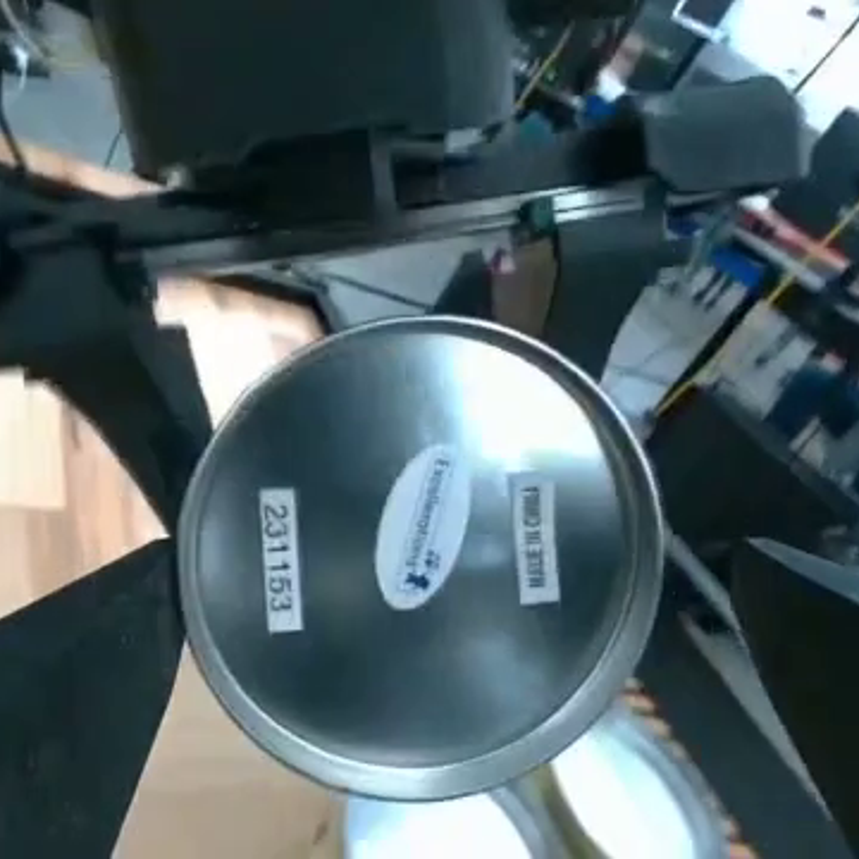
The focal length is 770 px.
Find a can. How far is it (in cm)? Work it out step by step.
Position in the image: (423, 540)
Edges: (419, 318), (419, 798)
Size in the image = 798 − 318 = 480 px
Actual size ≈ 7.0 cm
Distance from the camera = focal length × actual size / size in the image = 770 × 7.0 / 480 = 11.2 cm
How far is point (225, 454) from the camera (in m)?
0.111
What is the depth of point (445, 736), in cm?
11.2
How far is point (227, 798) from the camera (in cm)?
29.1
